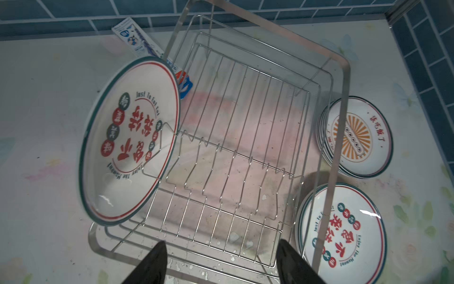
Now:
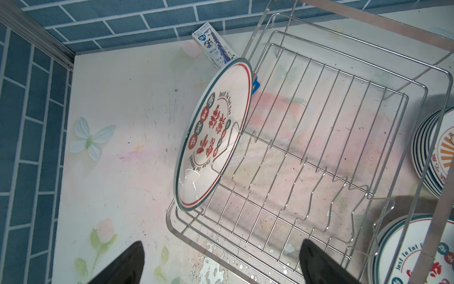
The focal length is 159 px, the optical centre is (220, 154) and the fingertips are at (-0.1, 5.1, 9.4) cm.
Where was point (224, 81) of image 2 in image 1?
[136, 80]
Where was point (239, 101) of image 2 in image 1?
[167, 101]
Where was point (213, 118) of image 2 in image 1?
[133, 120]
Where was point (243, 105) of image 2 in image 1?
[173, 105]
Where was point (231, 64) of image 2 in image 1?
[137, 62]
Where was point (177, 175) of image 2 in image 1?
[79, 188]
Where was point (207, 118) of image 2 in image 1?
[125, 120]
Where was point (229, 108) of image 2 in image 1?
[156, 109]
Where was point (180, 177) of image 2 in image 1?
[91, 189]
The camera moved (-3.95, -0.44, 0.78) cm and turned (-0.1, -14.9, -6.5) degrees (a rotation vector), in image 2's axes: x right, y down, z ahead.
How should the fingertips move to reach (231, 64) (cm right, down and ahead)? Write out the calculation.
Same point in image 1: (137, 62)
Lens distortion: small
With the camera's turn undone = (137, 62) rotated by (0.1, 14.9, 6.5) degrees = (194, 64)
Parallax in x = 194 - 231 = -37 px
Pixels from centre = 194 - 220 = -26 px
Depth = (focal length × move right - pixels from centre × move ahead) / parallax = (159 × (-3.95) - (-26) × 0.78) / (-37) = (-628.05 - (-20.28)) / (-37) = -607.77 / (-37) = 16.4 cm
Right of the camera ≈ 1.1 cm
Down from the camera ≈ -8.8 cm
From the fingertips = (right, down, depth) - fingertips = (1.1, -8.8, 16.4) - (-0.1, 5.1, 9.4) = (1.2, -13.9, 7.0) cm
Between the fingers? no
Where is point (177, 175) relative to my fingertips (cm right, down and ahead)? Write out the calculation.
Same point in image 1: (79, 188)
Lens distortion: small
With the camera's turn undone = (79, 188) rotated by (0.1, 14.9, 6.5) degrees = (138, 171)
Parallax in x = 138 - 177 = -39 px
Pixels from centre = 138 - 220 = -82 px
Depth = (focal length × move right - pixels from centre × move ahead) / parallax = (159 × (-3.95) - (-82) × 0.78) / (-39) = (-628.05 - (-63.96)) / (-39) = -564.09 / (-39) = 14.5 cm
Right of the camera ≈ -3.9 cm
Down from the camera ≈ 1.7 cm
From the fingertips = (right, down, depth) - fingertips = (-3.9, 1.7, 14.5) - (-0.1, 5.1, 9.4) = (-3.8, -3.4, 5.1) cm
Between the fingers? no
